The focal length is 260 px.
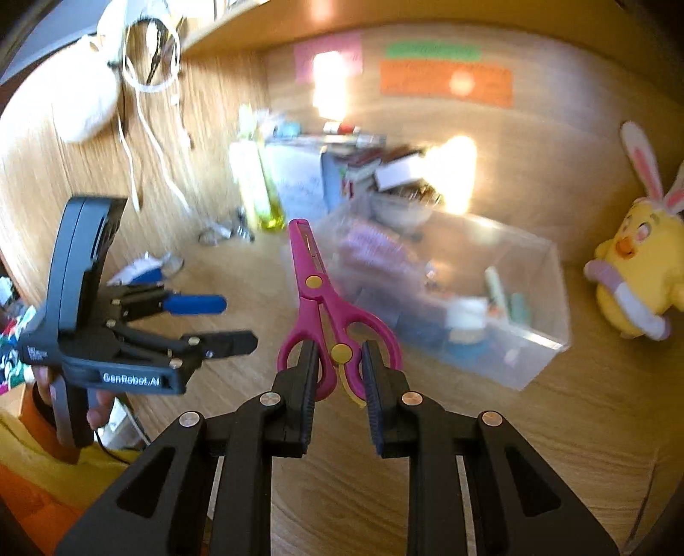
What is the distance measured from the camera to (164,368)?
0.345 feet

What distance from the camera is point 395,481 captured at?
0.145 meters

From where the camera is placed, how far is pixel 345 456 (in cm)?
16.4

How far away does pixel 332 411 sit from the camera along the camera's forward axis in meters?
0.195

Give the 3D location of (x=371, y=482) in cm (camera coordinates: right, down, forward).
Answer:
(2.4, 13.9, 14.6)

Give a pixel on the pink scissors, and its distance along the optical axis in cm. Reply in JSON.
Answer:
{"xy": [331, 314], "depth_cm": 13.1}

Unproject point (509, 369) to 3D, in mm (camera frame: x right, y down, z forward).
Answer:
(141, 70, 175)

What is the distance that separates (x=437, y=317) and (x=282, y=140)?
373 mm

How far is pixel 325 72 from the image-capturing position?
0.362 metres

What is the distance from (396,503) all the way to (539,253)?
28.7cm

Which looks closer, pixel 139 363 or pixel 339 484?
pixel 139 363

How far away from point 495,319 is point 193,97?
1.740ft

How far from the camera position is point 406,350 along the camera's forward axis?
23.3cm

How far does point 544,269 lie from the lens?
228mm

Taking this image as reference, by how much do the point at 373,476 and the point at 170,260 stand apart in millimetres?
437

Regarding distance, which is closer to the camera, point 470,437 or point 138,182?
point 470,437

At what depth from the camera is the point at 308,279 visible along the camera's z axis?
0.147 m

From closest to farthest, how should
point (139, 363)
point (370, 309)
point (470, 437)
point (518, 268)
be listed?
point (470, 437) → point (139, 363) → point (370, 309) → point (518, 268)
